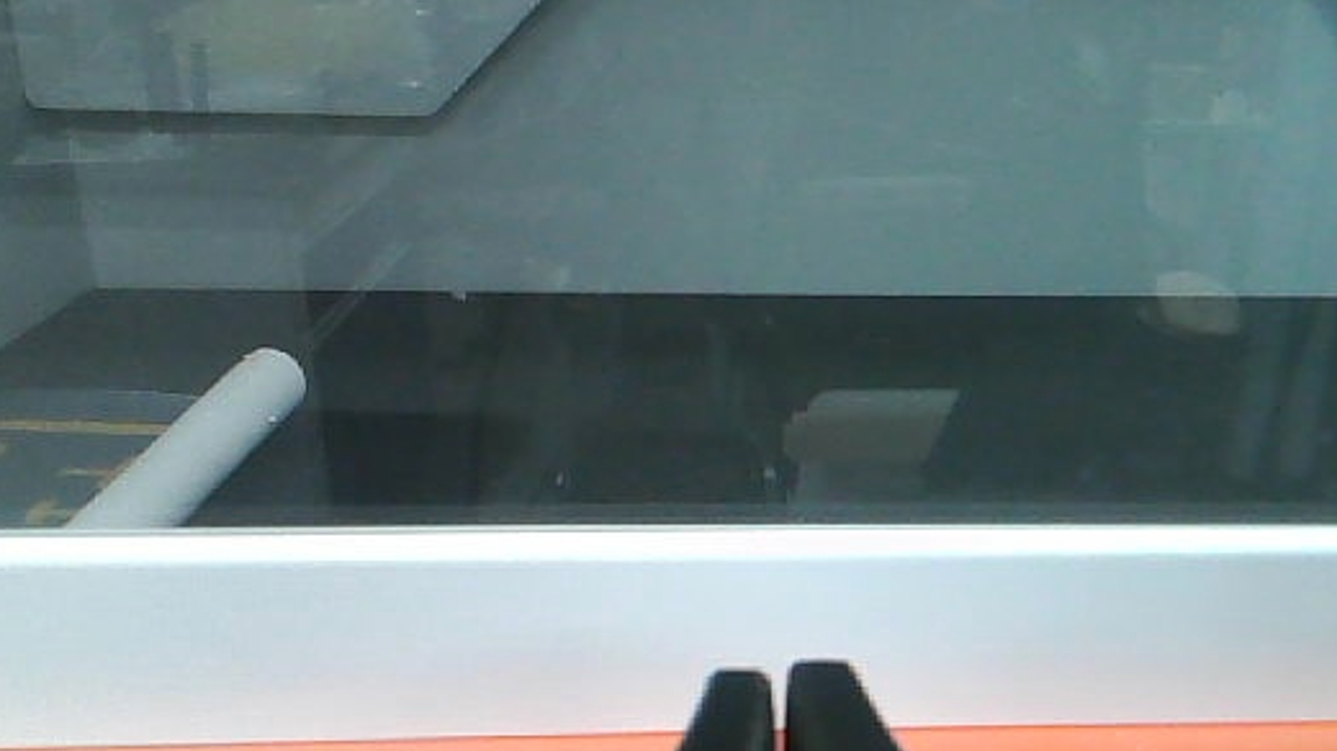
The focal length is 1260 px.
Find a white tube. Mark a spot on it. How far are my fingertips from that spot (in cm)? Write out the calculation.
Where the fingertips would meet: pixel (781, 745), depth ≈ 12.0 cm
White tube: pixel (255, 397), depth ≈ 67.7 cm
Ahead = object depth − fingertip depth = 67.7 − 12.0 = 55.7 cm
Right of the fingertips ≈ -27.9 cm
Down from the fingertips ≈ -4.7 cm
Straight-line distance = √(ahead² + right² + down²) = √(55.7² + (-27.9)² + (-4.7)²) = 62.5 cm
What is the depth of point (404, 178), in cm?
87.4
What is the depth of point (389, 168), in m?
0.870
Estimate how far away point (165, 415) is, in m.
0.716
